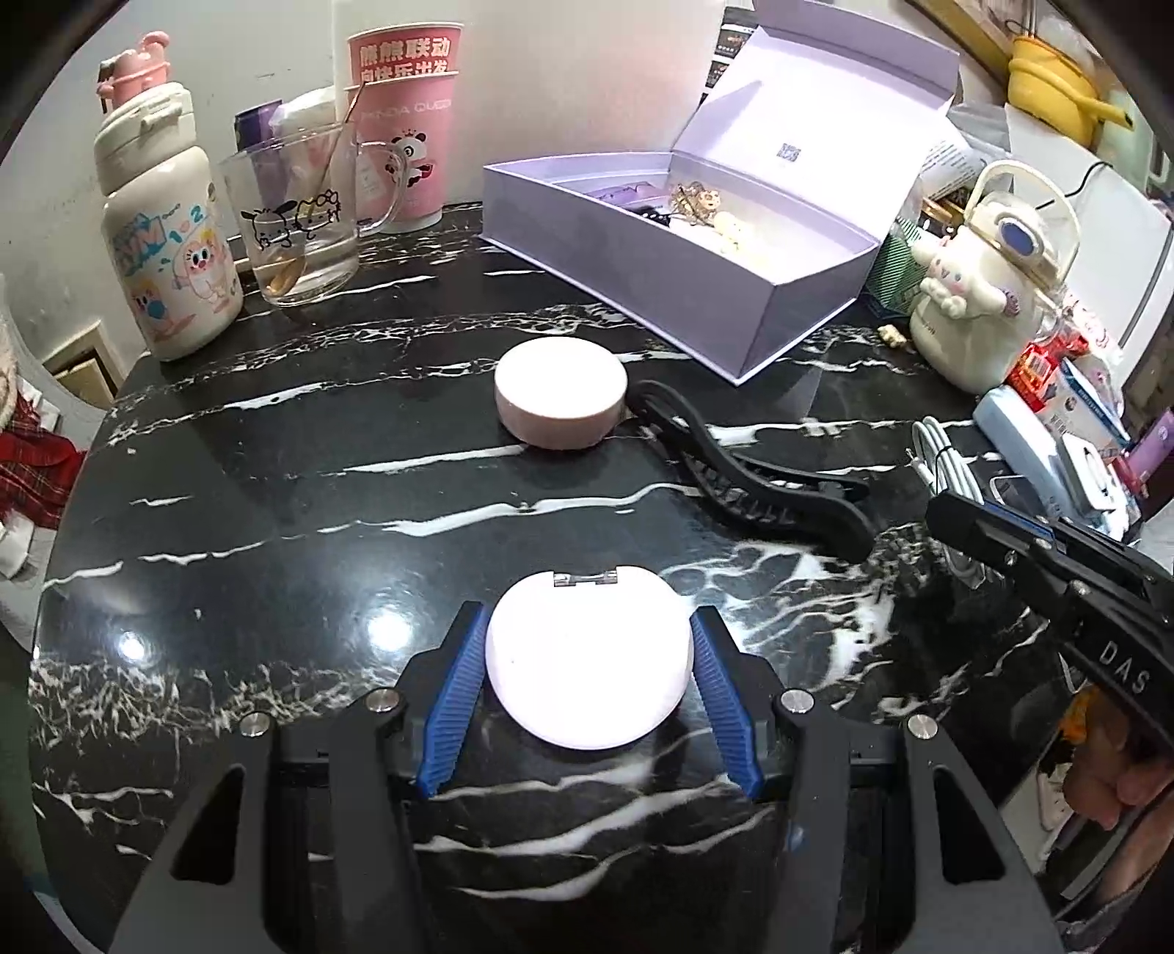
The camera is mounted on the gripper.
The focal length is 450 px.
Q: So how far away from us is the round pink compact near x=556, y=389 in this picture, in centimetres? No need to be exact. Answer in JSON.
A: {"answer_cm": 16}
Q: Give your best guess for how wide the round pink compact near x=556, y=389 is. Measure in centimetres. No need to be exact. Answer in JSON.
A: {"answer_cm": 5}
